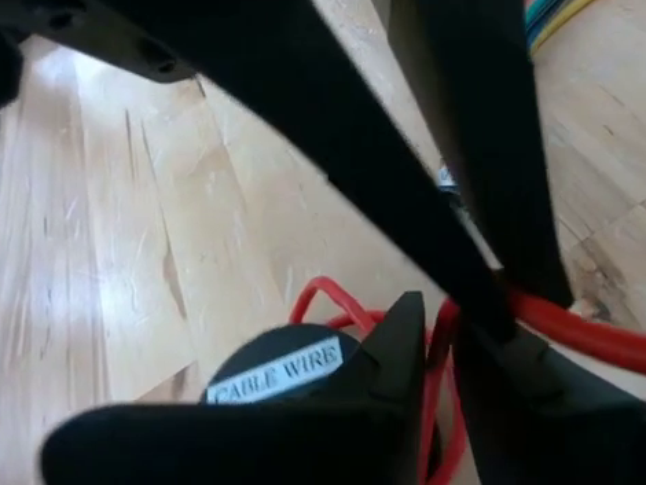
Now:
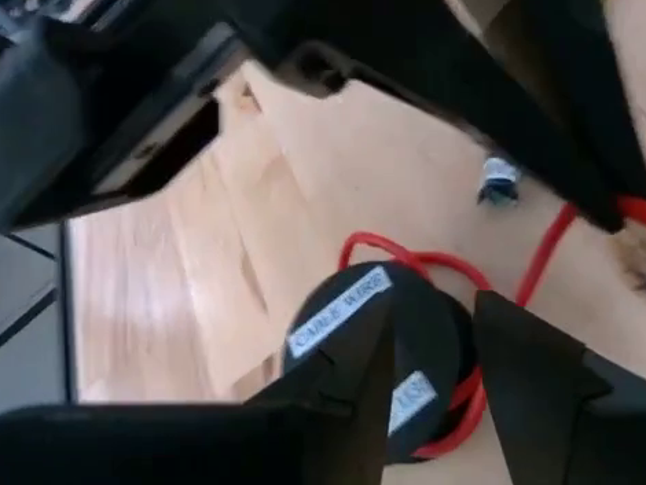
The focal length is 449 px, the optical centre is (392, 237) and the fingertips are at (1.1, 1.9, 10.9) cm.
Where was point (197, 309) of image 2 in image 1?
[105, 310]
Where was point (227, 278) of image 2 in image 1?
[145, 275]
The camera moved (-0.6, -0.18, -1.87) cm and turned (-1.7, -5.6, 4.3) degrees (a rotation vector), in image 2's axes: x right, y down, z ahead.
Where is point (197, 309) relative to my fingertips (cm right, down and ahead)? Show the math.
Match in image 1: (105, 310)
Lens distortion: small
Without the rotation = (105, 310) rotated by (1.7, 5.6, -4.3) degrees = (170, 311)
Shift in x = 170 - 197 = -27 px
Pixels from centre = 170 - 392 = -222 px
Depth = (focal length * move right - pixels from centre * move ahead) / shift = (449 * (-0.6) - (-222) * (-1.87)) / (-27) = (-269.4 - 415.14) / (-27) = -684.54 / (-27) = 25.4 cm
Right of the camera = (x - centre x) * depth / focal length = (197 - 392) * 25.4 / 449 = -11.0 cm
Down from the camera = (y - centre y) * depth / focal length = (309 - 237) * 25.4 / 449 = 4.1 cm
Offset = (right, down, depth) - fingertips = (-11.0, 4.1, 25.4) - (1.1, 1.9, 10.9) = (-12.1, 2.2, 14.5) cm
Would the fingertips close on that exact spot? no
